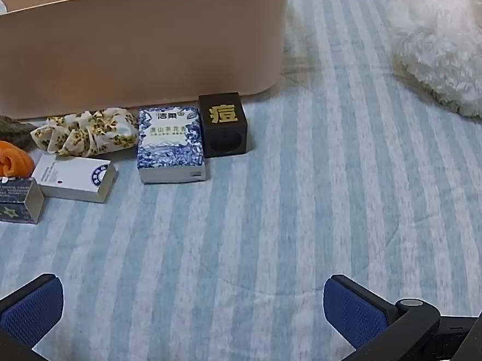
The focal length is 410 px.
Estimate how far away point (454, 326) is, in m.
0.080
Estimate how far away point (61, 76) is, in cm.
31.1
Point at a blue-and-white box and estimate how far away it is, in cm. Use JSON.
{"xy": [170, 144], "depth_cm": 29.0}
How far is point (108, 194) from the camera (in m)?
0.291
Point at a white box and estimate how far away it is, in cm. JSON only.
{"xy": [75, 177], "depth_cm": 28.5}
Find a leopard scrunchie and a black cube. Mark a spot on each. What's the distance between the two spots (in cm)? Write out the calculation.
Leopard scrunchie: at (87, 131), depth ≈ 29.6 cm
Black cube: at (223, 125), depth ≈ 29.2 cm
Offset across the image ≈ 10.1 cm
Depth offset = 29.6 − 29.2 = 0.4 cm
Distance = √(offset across the image² + depth offset²) = √(10.1² + 0.4²) = 10.1 cm
